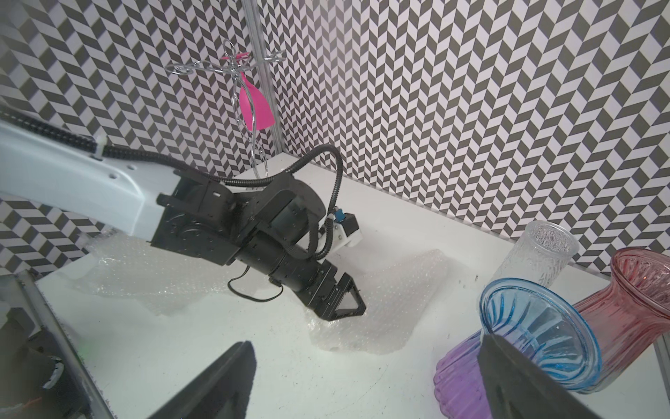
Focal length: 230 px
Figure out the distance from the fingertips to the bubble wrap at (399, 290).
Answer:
The bubble wrap at (399, 290) is 16.2 inches away.
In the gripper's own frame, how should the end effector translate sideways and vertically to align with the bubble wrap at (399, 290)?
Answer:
Go 4.2 inches to the right and 10.0 inches down.
